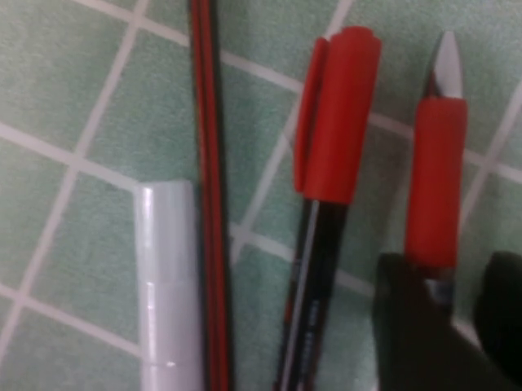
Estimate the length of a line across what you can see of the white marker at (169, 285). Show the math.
True span: about 1.6 cm
Edge pixels: (137, 287), (200, 285)
Span in the image = sqrt((200 - 137)^2 + (287 - 285)^2) = 63 px
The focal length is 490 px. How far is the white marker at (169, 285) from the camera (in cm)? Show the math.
Depth = focal length * true span / span in the image = 490 * 1.6 / 63 = 12.4 cm
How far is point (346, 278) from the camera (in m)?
0.130
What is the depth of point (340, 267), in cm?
12.9
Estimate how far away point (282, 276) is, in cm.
13.2
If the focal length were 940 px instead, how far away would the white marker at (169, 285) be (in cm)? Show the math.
Depth = focal length * true span / span in the image = 940 * 1.6 / 63 = 23.9 cm
